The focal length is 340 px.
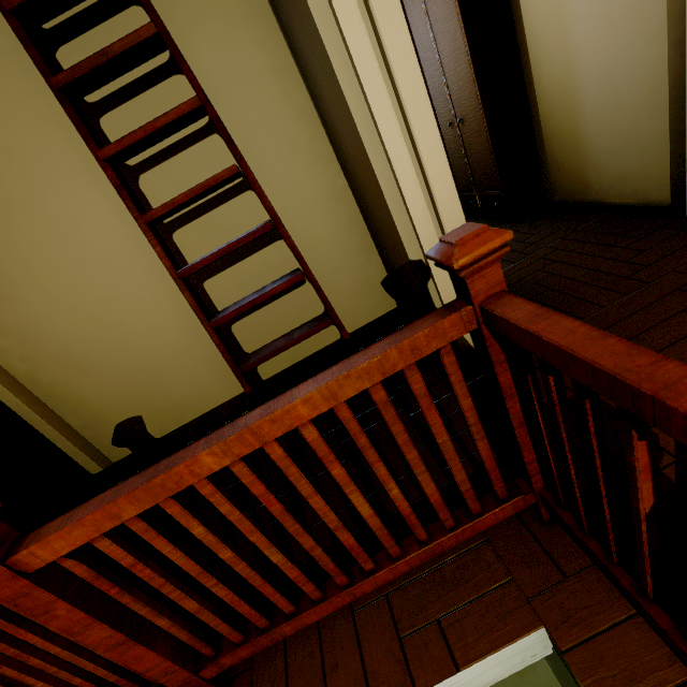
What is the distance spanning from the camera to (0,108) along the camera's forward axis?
1841mm

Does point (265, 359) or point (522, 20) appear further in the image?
point (522, 20)

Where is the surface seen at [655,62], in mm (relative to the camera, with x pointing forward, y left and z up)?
(2145, -1947, 1752)

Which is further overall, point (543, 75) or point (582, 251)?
point (543, 75)

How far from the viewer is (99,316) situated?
2.34 meters

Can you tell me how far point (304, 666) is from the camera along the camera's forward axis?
1.21 m

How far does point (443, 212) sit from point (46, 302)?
2.54 m

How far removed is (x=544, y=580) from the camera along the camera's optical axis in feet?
3.61

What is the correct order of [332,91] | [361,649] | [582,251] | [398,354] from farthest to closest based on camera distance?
[582,251] > [332,91] > [361,649] > [398,354]

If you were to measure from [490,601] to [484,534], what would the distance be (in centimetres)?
22

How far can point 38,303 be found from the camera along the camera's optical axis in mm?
2238

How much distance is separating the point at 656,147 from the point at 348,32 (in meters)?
2.35

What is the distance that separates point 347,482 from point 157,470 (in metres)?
0.51

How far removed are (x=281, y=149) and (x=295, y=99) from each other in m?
0.29

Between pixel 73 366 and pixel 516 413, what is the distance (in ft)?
9.25

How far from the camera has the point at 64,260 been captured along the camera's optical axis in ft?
7.13

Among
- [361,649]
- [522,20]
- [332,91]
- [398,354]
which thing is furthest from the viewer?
[522,20]

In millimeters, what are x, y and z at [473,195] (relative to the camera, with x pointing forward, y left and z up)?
(3992, -1516, 1715)

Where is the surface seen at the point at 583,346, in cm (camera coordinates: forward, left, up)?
(57, -40, 0)

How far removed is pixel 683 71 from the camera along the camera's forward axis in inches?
80.4

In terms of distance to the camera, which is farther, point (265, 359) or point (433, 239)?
point (265, 359)

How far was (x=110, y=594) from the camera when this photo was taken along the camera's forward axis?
98 centimetres

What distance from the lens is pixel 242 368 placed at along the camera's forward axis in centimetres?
196
